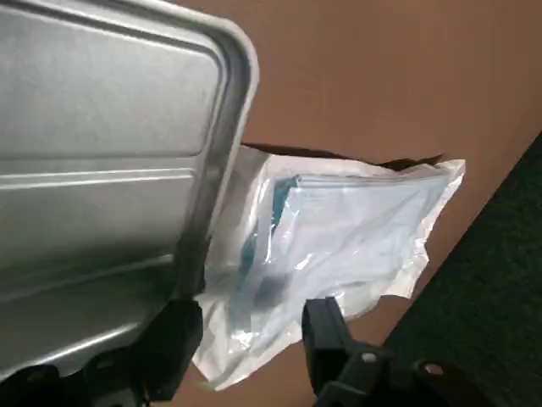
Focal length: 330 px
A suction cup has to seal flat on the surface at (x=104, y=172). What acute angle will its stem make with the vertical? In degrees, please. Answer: 2 deg
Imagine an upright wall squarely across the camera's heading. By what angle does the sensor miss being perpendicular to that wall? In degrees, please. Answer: 55 deg
